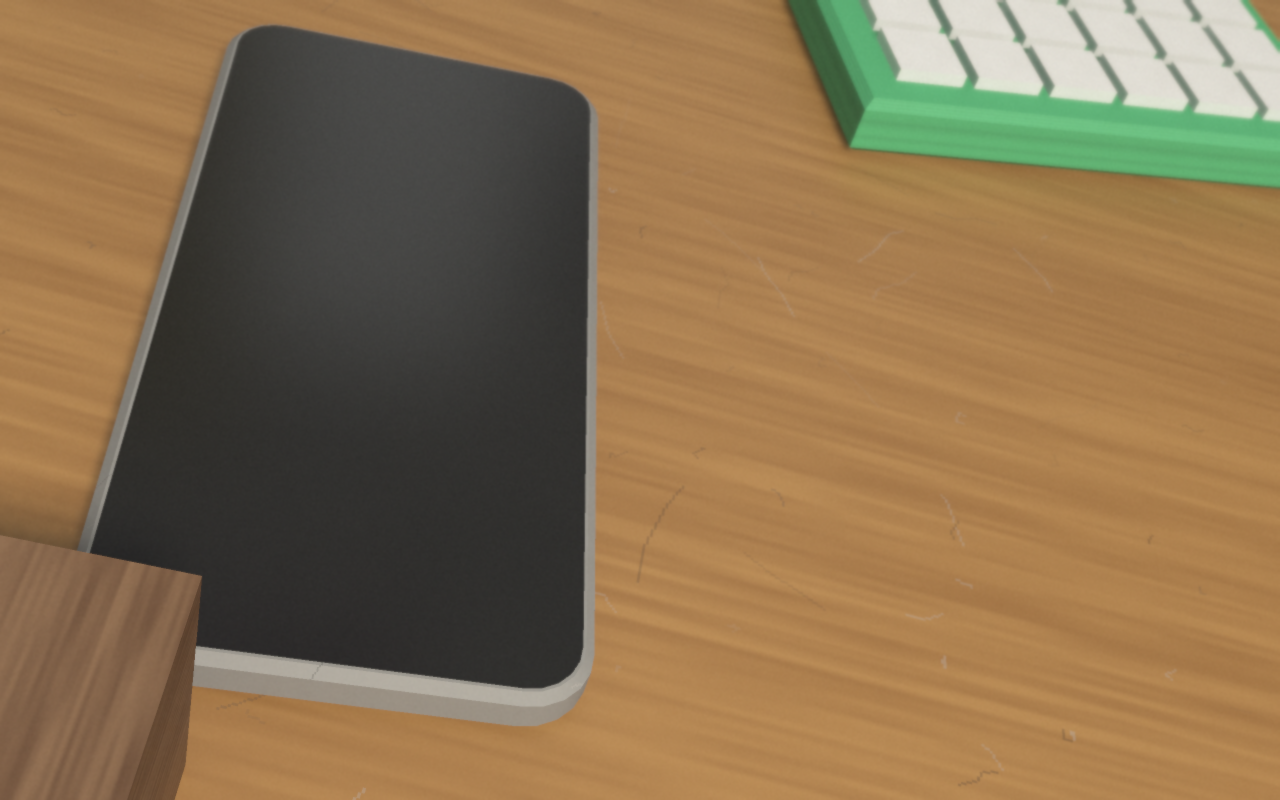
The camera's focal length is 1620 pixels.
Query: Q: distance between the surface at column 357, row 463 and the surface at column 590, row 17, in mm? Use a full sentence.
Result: Measured point to point, the surface at column 357, row 463 and the surface at column 590, row 17 are 157 millimeters apart.
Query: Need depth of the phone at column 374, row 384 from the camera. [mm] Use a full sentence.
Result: Looking through the camera, the phone at column 374, row 384 is about 259 millimeters away.
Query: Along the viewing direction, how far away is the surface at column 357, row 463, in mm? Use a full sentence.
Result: The camera is separated from the surface at column 357, row 463 by 247 millimeters.
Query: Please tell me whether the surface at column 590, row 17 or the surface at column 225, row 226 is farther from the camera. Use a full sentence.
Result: From the camera's viewpoint, the farther of the surface at column 590, row 17 and the surface at column 225, row 226 is the surface at column 590, row 17.
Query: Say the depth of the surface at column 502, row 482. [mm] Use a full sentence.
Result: In this image, the depth of the surface at column 502, row 482 is roughly 252 millimeters.
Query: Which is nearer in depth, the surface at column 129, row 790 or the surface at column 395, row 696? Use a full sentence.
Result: Out of the surface at column 129, row 790 and the surface at column 395, row 696, closest to the camera is the surface at column 129, row 790.
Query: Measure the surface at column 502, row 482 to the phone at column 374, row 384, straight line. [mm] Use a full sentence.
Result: The vector from the surface at column 502, row 482 to the phone at column 374, row 384 has a length of 27 millimeters.
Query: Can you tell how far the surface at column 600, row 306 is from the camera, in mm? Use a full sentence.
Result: The surface at column 600, row 306 is at a depth of 299 millimeters.
